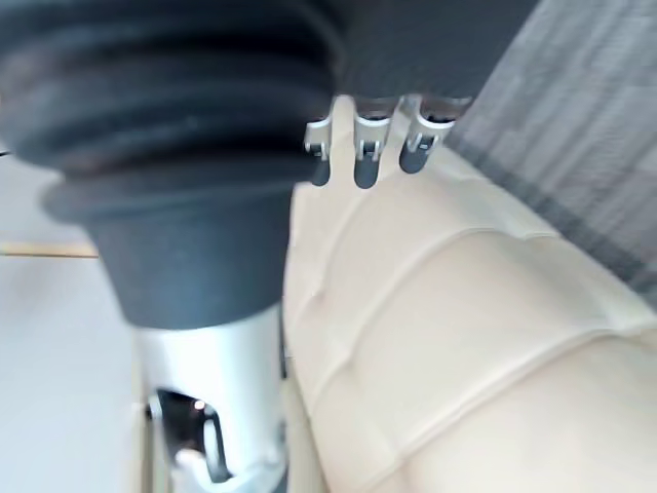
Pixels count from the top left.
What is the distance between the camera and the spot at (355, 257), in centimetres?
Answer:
The spot at (355, 257) sits about 58.3 cm away.
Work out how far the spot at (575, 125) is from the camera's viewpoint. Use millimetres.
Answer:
Roughly 600 mm from the viewpoint.
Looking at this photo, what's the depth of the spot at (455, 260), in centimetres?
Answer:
The spot at (455, 260) sits about 41.7 cm away.
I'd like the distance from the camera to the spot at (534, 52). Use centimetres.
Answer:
Depth: 66.6 cm.
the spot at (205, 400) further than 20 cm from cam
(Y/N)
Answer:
N.
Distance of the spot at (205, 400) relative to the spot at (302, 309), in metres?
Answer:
That's roughly 0.702 m.
